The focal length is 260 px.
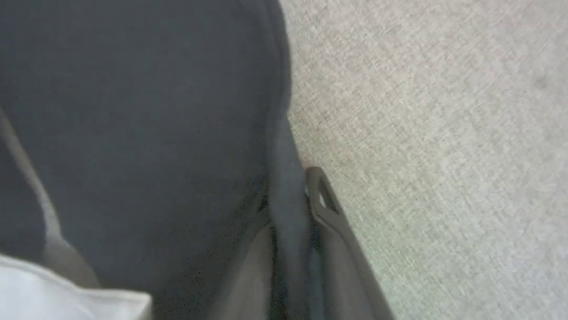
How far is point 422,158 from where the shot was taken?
0.363ft

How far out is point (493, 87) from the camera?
4.56 inches

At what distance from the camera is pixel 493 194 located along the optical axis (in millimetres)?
117

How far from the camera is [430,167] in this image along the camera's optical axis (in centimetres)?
11.2

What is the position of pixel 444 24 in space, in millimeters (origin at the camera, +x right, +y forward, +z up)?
(72, 111, 61)

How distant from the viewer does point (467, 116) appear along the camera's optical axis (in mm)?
114

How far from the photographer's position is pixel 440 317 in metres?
0.116

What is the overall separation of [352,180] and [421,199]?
0.033 meters

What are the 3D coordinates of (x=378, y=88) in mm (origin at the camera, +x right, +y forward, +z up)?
(39, 106, 30)

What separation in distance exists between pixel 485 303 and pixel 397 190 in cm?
7.0

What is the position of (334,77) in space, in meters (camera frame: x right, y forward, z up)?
(0.020, 0.103, 0.033)

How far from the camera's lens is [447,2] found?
111mm

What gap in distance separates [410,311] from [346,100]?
0.094 metres

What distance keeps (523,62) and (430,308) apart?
0.402 ft

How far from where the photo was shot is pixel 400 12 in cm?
10.7

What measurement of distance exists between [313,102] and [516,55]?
104mm

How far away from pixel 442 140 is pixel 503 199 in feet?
0.138

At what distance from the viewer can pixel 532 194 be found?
0.390 ft
